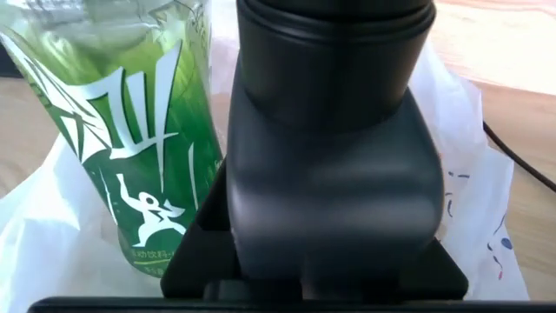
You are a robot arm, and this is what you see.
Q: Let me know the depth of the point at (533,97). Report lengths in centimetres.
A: About 35.6 cm.
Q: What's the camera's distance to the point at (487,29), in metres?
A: About 0.337 m.
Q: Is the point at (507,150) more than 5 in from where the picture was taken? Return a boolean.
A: True
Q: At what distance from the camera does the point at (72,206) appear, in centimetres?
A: About 12.5 cm.
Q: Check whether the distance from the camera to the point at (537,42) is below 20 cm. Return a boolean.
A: False
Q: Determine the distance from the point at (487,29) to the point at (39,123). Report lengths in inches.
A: About 20.6 in.
